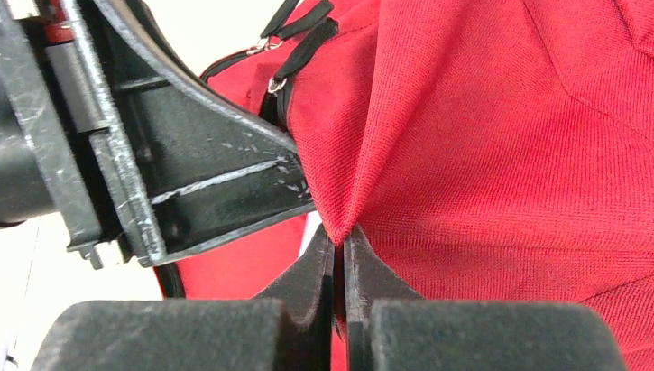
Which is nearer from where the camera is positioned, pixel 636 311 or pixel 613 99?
pixel 636 311

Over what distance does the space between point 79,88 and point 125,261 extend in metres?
0.058

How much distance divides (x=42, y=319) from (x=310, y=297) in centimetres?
64.4

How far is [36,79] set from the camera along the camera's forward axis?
0.397 feet

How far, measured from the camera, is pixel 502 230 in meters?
0.168

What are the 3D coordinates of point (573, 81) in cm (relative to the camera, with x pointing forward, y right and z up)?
(18.7, 12.1, 5.1)

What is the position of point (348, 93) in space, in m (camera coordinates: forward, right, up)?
(0.174, 0.010, 0.041)

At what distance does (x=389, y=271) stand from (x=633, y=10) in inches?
7.11

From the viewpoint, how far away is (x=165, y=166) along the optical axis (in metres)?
0.145

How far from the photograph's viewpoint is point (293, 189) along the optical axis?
0.159m

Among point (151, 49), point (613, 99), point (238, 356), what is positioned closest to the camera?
point (238, 356)

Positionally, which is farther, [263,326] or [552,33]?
[552,33]

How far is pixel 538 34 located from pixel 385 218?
0.400 ft

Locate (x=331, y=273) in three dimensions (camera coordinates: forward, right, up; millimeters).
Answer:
(95, 1, -21)

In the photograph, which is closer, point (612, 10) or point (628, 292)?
point (628, 292)

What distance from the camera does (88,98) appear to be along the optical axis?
12.9 cm

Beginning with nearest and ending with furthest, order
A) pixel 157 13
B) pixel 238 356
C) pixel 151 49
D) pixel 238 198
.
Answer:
pixel 238 356 < pixel 151 49 < pixel 238 198 < pixel 157 13

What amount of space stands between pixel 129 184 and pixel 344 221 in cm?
7.3

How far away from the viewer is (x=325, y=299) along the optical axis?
0.079 m

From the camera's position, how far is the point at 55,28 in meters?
0.128

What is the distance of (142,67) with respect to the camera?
0.136 m

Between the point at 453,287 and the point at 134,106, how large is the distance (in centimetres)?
15.2

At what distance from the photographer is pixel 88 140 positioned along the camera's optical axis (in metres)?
0.135
